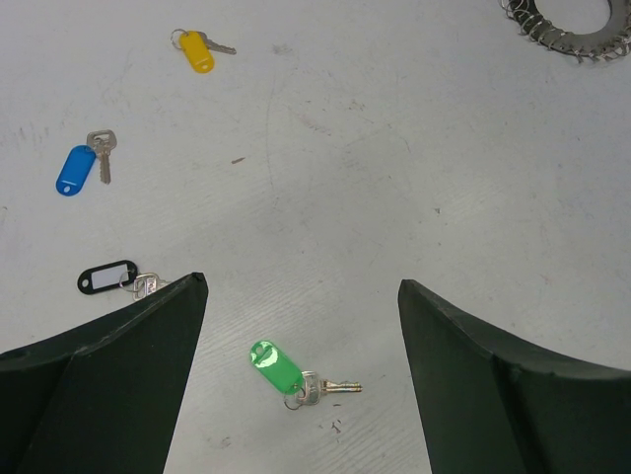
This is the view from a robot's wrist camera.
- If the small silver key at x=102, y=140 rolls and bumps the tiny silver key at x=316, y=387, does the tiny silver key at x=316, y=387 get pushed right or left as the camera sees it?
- right
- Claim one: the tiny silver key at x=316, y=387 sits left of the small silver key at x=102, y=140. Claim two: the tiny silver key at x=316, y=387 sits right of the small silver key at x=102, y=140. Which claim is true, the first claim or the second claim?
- the second claim
